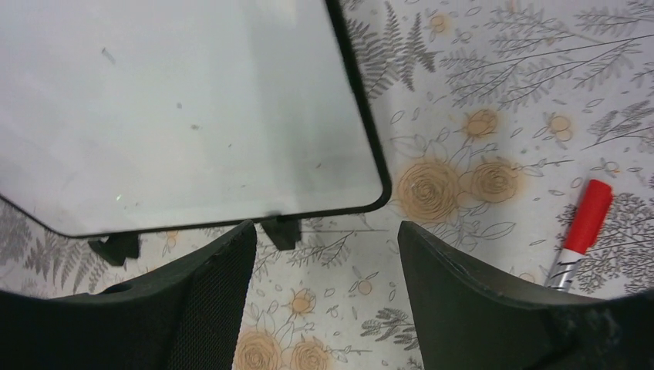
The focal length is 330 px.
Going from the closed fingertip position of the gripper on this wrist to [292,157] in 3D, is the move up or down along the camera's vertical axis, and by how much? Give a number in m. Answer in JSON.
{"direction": "up", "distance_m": 0.035}

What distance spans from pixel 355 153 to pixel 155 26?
4.11 inches

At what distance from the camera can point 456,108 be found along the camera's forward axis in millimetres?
224

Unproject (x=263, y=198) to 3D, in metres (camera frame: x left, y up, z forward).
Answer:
(0.042, -0.006, 0.209)

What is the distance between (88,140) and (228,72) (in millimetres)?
109

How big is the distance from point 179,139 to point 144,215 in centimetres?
9.4

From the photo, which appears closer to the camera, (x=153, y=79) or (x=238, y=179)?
(x=153, y=79)

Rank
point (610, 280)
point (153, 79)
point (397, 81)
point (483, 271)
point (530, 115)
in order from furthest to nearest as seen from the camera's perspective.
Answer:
1. point (397, 81)
2. point (530, 115)
3. point (610, 280)
4. point (153, 79)
5. point (483, 271)

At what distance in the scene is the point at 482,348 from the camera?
71mm

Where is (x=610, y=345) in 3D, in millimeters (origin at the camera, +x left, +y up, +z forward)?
(-36, -20, 43)

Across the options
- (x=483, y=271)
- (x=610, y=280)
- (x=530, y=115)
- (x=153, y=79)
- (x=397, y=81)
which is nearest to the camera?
(x=483, y=271)

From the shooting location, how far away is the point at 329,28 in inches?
5.02

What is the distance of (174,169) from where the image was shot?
0.201 metres

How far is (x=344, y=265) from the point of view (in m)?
0.232

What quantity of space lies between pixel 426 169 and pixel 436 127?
3.0 cm

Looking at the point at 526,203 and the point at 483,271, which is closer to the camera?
the point at 483,271

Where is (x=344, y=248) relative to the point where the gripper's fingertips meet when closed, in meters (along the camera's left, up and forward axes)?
(-0.011, -0.024, 0.084)

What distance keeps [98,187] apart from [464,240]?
247mm

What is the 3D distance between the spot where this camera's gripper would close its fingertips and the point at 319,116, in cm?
5.4

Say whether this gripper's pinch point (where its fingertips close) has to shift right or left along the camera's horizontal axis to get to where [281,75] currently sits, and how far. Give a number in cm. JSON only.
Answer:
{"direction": "left", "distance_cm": 2.0}

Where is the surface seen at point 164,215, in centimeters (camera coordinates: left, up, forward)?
(11.9, -1.9, 23.9)

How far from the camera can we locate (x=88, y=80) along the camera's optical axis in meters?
0.161

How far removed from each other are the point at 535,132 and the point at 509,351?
0.185 m

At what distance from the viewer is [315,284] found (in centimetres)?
23.6

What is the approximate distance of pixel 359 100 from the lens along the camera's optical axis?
0.149 m

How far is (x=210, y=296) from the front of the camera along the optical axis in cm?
9.4

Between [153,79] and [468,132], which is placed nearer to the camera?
[153,79]
